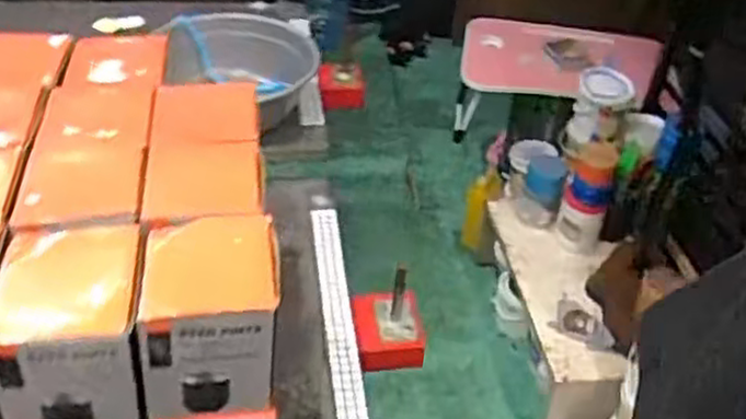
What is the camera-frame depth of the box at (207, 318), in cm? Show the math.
Edge pixels: (204, 217), (204, 414)
True span across the line of sight ≈ 14.5 cm
Span in pixels = 414 - 217 = 197 px
Focal length ≈ 790 px
Distance = focal length · true span / span in pixels = 790 · 14.5 / 197 = 58.1 cm
